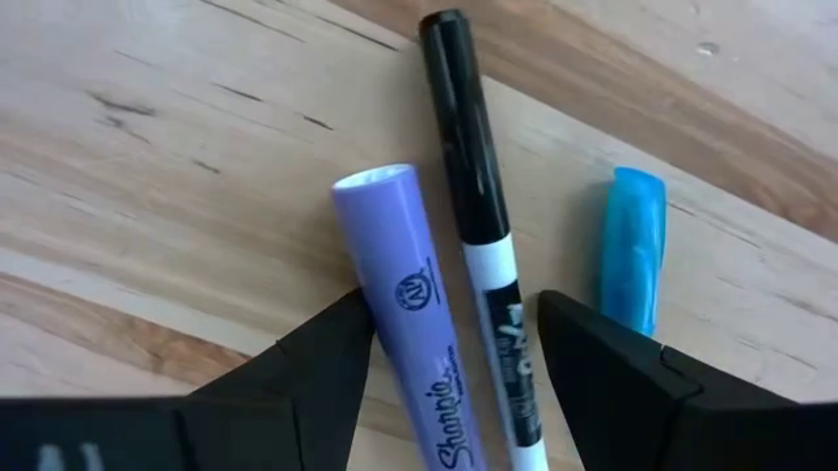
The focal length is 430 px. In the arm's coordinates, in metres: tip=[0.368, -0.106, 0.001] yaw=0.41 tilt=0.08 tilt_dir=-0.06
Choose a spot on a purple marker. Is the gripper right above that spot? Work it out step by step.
Purple marker: at (407, 329)
Going straight down, the gripper lands at: (461, 312)
Offset right in the picture ≈ -0.014 m
Offset up in the picture ≈ 0.006 m, ignoring height (the point only appears below the landing spot because of the viewpoint)
Picture right, in the arm's axes = (cos(yaw), sin(yaw)) = (cos(0.41), sin(0.41)) = (0.917, 0.399)
Picture up, in the arm's axes = (-sin(yaw), cos(yaw)) = (-0.399, 0.917)
Move = offset right × picture right + offset up × picture up = -0.014 × (0.917, 0.399) + 0.006 × (-0.399, 0.917) = (-0.015, 0.000) m
Goal = tip + move = (0.368, -0.106) + (-0.015, 0.000) = (0.353, -0.106) m
Length of the move = √((-0.015)² + 0.000²) = 0.015 m
Lined up (within 0.02 m)? 0.015 < 0.02, so yes
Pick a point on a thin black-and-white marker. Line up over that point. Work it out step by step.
Thin black-and-white marker: at (478, 223)
Going straight down, the gripper lands at: (461, 312)
Offset right in the picture ≈ 0.001 m
Offset up in the picture ≈ 0.028 m
Picture right, in the arm's axes = (cos(yaw), sin(yaw)) = (cos(0.41), sin(0.41)) = (0.917, 0.399)
Picture up, in the arm's axes = (-sin(yaw), cos(yaw)) = (-0.399, 0.917)
Move = offset right × picture right + offset up × picture up = 0.001 × (0.917, 0.399) + 0.028 × (-0.399, 0.917) = (-0.010, 0.026) m
Goal = tip + move = (0.368, -0.106) + (-0.010, 0.026) = (0.358, -0.080) m
Length of the move = √((-0.010)² + 0.026²) = 0.028 m
Lined up before moving (within 0.02 m)? 0.028 ≥ 0.02, so no
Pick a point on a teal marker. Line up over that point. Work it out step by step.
Teal marker: at (631, 255)
Going straight down, the gripper lands at: (461, 312)
Offset right in the picture ≈ 0.036 m
Offset up in the picture ≈ 0.020 m
Picture right, in the arm's axes = (cos(yaw), sin(yaw)) = (cos(0.41), sin(0.41)) = (0.917, 0.399)
Picture up, in the arm's axes = (-sin(yaw), cos(yaw)) = (-0.399, 0.917)
Move = offset right × picture right + offset up × picture up = 0.036 × (0.917, 0.399) + 0.020 × (-0.399, 0.917) = (0.025, 0.033) m
Goal = tip + move = (0.368, -0.106) + (0.025, 0.033) = (0.393, -0.073) m
Length of the move = √(0.025² + 0.033²) = 0.041 m
Lined up before moving (within 0.02 m)? 0.041 ≥ 0.02, so no
